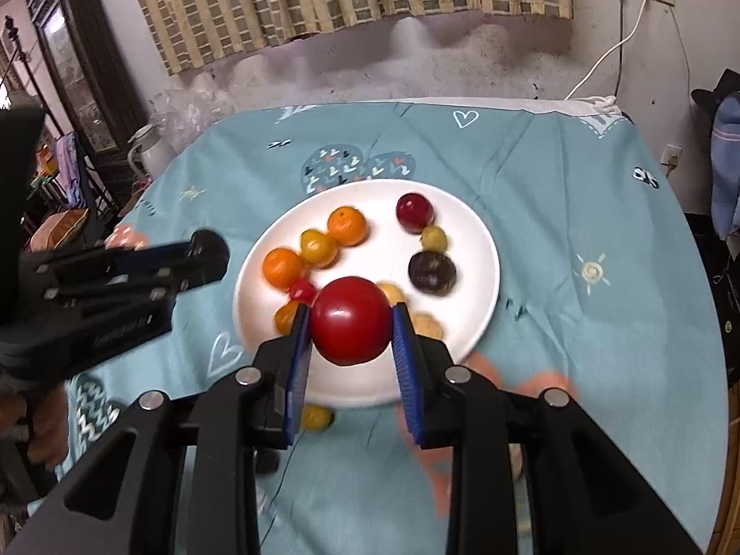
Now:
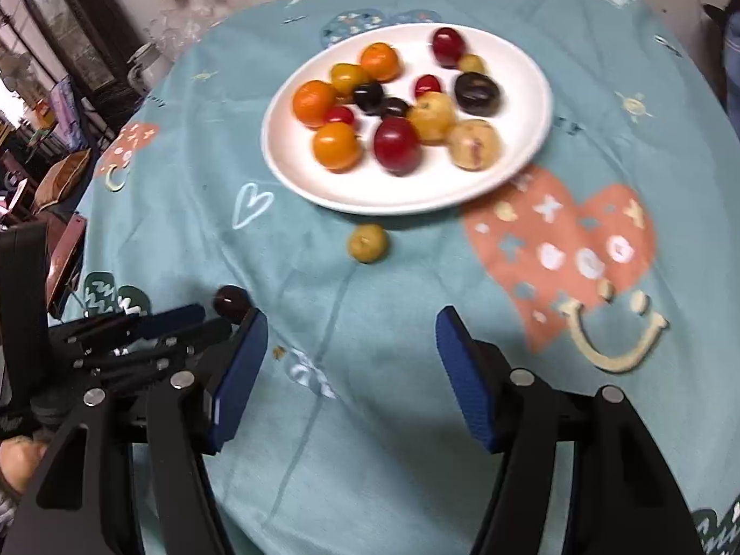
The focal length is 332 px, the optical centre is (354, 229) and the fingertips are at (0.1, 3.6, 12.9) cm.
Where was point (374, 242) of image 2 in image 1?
[320, 419]
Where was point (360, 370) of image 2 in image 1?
[302, 510]
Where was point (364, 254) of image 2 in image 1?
[312, 426]
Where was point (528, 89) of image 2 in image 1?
[481, 269]
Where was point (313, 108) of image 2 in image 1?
[280, 276]
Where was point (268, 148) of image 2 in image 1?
[238, 313]
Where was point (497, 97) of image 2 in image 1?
[448, 281]
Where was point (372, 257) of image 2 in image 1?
[319, 427]
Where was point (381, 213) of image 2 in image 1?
[327, 402]
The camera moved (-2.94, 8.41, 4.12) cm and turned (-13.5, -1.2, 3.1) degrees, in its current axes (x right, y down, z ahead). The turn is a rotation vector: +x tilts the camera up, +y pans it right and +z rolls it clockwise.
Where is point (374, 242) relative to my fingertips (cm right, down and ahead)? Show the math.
Same point in image 1: (320, 419)
Lens distortion: too large to triangulate
Depth by eye ≈ 21.8 cm
Right of the camera = (x - centre x) * depth / focal length = (374 - 354) * 21.8 / 332 = 1.3 cm
Down from the camera = (y - centre y) * depth / focal length = (242 - 229) * 21.8 / 332 = 0.9 cm
From the fingertips = (right, down, depth) - fingertips = (1.3, 0.9, 21.8) - (0.1, 3.6, 12.9) = (1.2, -2.7, 8.9) cm
Is that point where the fingertips would close? no
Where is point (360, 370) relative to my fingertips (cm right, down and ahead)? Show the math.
Same point in image 1: (302, 510)
Lens distortion: too large to triangulate
Depth by eye ≈ 19.5 cm
Right of the camera ≈ 0.4 cm
Down from the camera ≈ 8.8 cm
From the fingertips = (right, down, depth) - fingertips = (0.4, 8.8, 19.5) - (0.1, 3.6, 12.9) = (0.3, 5.2, 6.6) cm
Is that point where the fingertips would close? no
